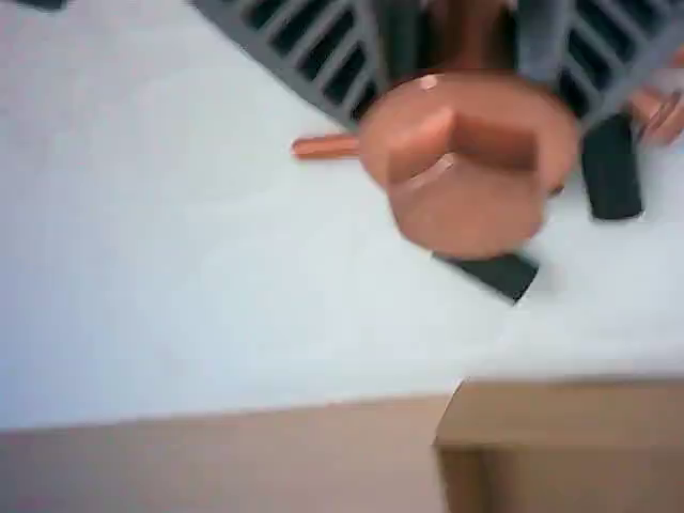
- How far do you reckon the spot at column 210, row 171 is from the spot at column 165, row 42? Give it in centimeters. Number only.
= 11.1
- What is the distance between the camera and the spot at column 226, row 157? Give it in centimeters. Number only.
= 38.6
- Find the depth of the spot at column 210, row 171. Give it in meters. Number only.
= 0.388
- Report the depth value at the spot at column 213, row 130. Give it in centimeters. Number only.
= 38.7
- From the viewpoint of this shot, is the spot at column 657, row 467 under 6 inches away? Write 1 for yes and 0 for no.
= 0
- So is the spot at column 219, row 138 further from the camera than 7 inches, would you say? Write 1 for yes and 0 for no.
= 1
